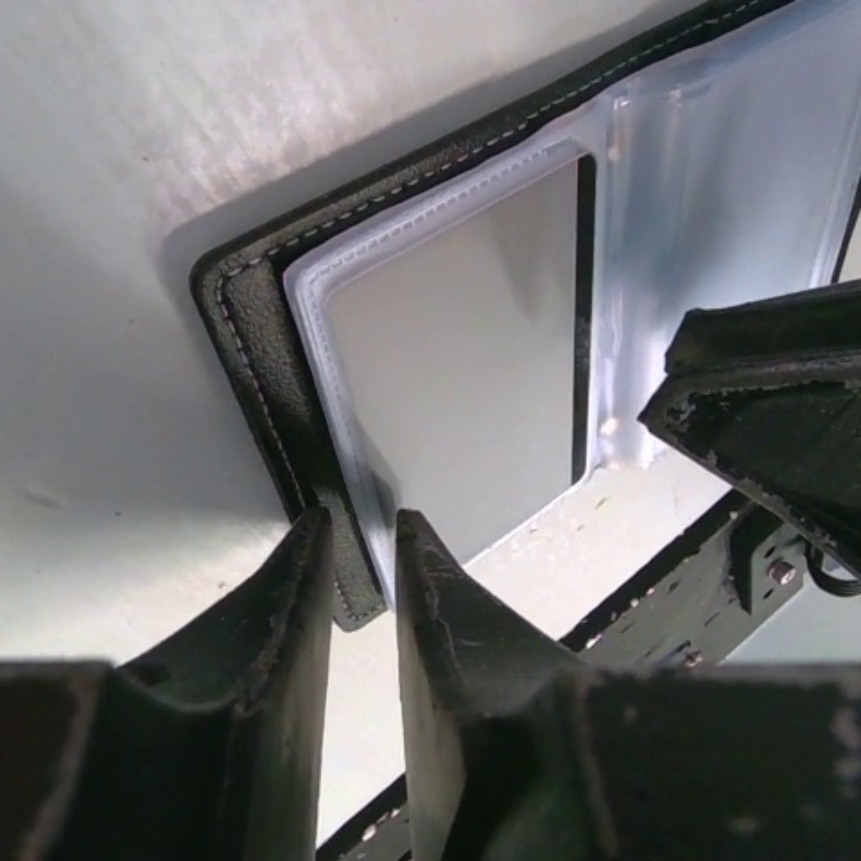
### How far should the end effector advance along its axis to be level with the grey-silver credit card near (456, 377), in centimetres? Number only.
2.1

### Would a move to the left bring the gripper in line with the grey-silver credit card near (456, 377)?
nope

